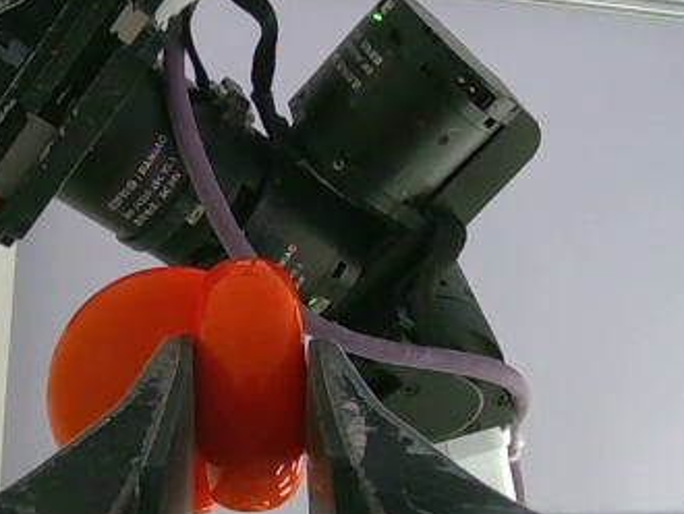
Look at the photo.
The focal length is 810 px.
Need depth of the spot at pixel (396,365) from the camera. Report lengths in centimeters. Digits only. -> 27.8
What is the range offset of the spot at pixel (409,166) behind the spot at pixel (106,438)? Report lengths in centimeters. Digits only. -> 16.6
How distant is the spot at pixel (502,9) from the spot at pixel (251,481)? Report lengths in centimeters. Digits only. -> 92.5
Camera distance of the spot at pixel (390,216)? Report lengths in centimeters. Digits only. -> 27.3
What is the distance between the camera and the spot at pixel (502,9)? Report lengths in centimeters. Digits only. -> 97.8
